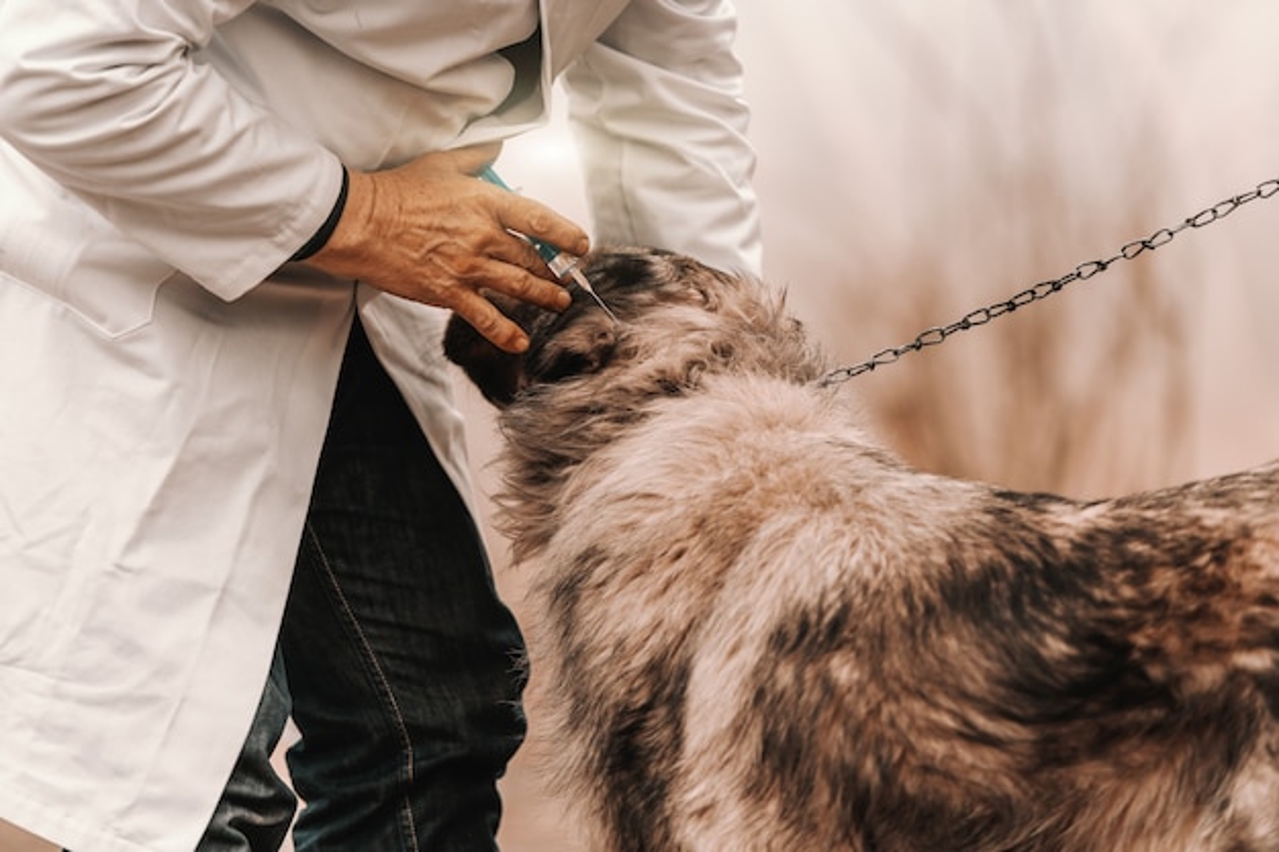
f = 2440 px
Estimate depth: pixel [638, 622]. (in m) about 1.39 m
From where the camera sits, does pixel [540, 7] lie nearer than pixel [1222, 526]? no
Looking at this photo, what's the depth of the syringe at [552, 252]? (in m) about 1.54 m
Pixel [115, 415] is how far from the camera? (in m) about 1.44 m
